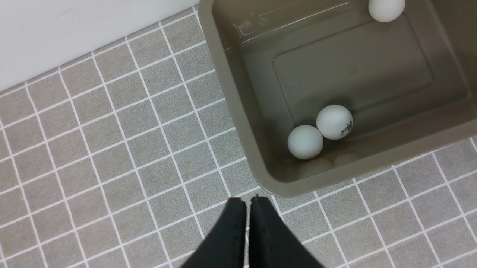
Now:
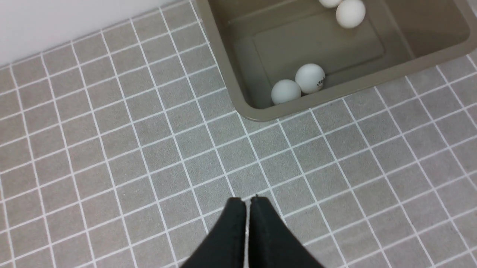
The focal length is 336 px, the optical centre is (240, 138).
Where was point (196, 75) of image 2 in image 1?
[206, 110]
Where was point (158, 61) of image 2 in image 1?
[162, 93]
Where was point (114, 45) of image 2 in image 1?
[109, 73]
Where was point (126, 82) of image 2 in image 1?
[126, 119]
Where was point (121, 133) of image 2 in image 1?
[124, 181]
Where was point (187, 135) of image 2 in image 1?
[199, 184]
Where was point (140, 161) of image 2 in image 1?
[148, 215]
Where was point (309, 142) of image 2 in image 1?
[339, 192]
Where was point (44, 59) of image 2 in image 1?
[29, 92]
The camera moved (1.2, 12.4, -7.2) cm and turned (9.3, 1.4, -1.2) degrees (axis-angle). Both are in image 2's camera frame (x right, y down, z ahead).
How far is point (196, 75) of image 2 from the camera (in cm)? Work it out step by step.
Match in image 1: (206, 110)
Lens distortion: small
Without the rotation = (206, 110) rotated by (-9.3, -1.4, 1.2) degrees = (198, 164)
Disparity in y = 164 - 75 = 89 px
Pixels from centre = 164 - 138 = 26 px
Depth = (focal length × move down - pixels from centre × move ahead) / disparity = (336 × 12.4 - 26 × (-7.2)) / 89 = (4166.4 - (-187.2)) / 89 = 4353.6 / 89 = 48.9 cm
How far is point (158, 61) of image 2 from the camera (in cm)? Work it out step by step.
Match in image 1: (162, 93)
Lens distortion: small
Without the rotation = (162, 93) rotated by (-9.3, -1.4, 1.2) degrees = (154, 146)
Disparity in y = 146 - 61 = 85 px
Pixels from centre = 146 - 138 = 8 px
Depth = (focal length × move down - pixels from centre × move ahead) / disparity = (336 × 12.4 - 8 × (-7.2)) / 85 = (4166.4 - (-57.6)) / 85 = 4224 / 85 = 49.7 cm
